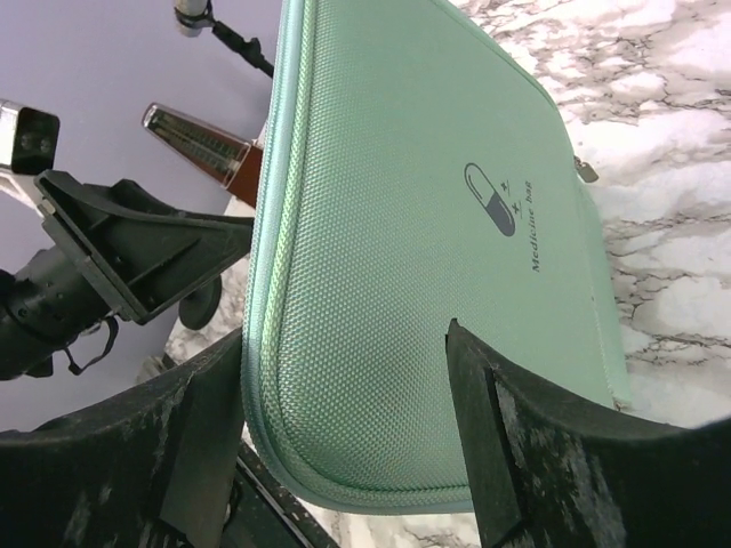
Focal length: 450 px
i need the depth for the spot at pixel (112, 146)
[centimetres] 69.0 centimeters
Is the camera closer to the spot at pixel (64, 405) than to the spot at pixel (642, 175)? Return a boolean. false
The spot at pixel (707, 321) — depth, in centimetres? 31.2 centimeters
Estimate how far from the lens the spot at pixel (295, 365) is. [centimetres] 12.2 centimeters
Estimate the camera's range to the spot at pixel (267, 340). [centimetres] 12.2 centimeters
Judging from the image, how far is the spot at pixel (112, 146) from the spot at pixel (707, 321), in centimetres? 77.6 centimeters
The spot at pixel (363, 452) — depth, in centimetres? 13.0 centimeters
